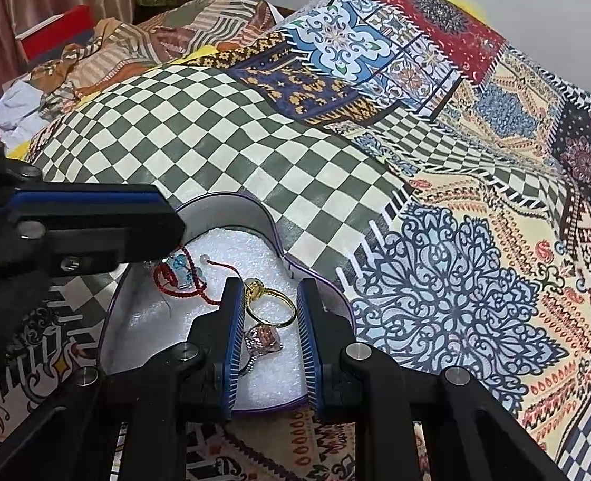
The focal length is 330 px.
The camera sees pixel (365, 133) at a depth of 237mm.
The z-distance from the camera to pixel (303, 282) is 118mm.
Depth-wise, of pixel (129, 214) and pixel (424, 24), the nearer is pixel (129, 214).
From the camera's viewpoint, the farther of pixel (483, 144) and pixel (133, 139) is pixel (483, 144).
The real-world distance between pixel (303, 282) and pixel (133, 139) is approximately 150mm.
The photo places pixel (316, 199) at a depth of 178mm.
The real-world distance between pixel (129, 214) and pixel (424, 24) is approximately 500mm.
